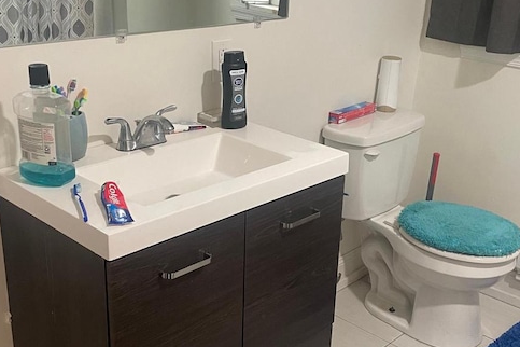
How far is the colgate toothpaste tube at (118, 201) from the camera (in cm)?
131.1
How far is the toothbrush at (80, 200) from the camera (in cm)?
136.7
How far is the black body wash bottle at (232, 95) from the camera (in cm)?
177.8
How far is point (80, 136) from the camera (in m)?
1.547
